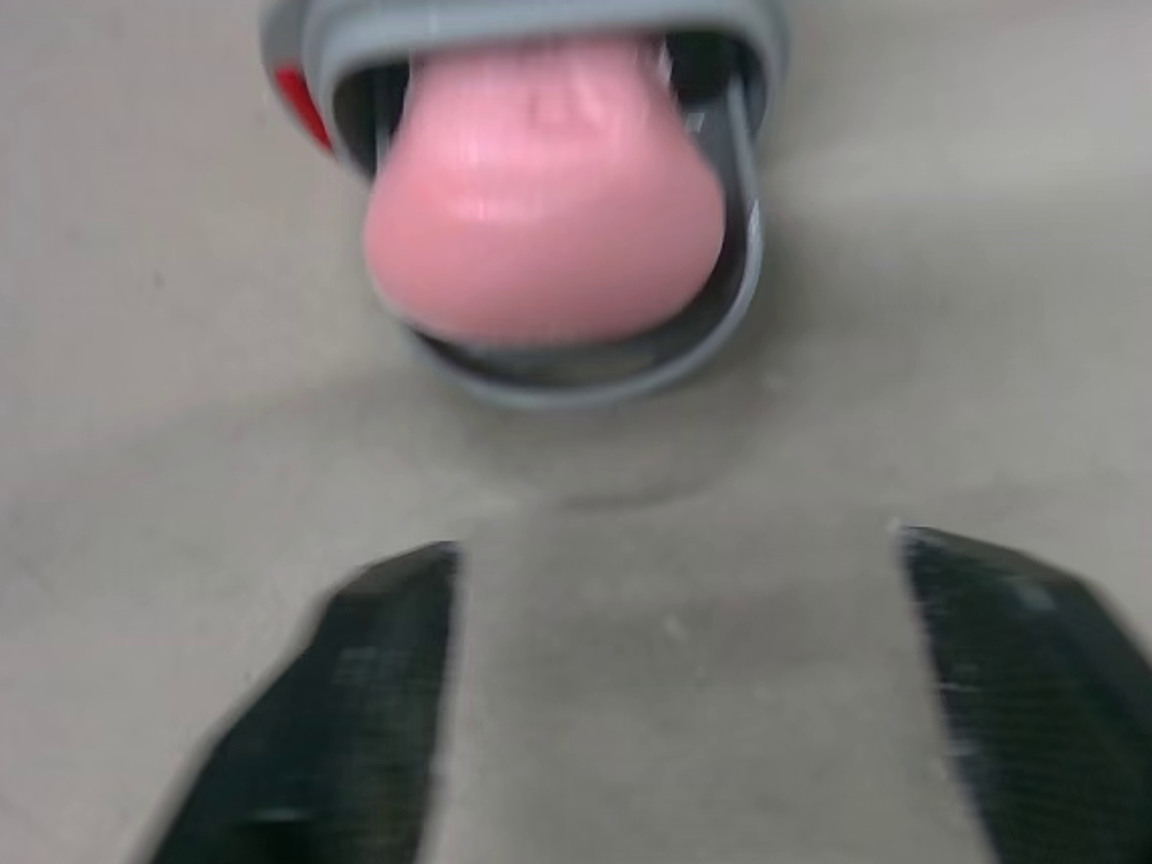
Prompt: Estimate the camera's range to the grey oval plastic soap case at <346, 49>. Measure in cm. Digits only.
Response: 9.0

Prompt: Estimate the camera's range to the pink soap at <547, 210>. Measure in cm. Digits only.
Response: 8.9

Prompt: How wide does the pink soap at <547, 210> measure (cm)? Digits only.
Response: 4.3

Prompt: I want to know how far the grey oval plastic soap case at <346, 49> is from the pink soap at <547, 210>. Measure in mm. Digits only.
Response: 30

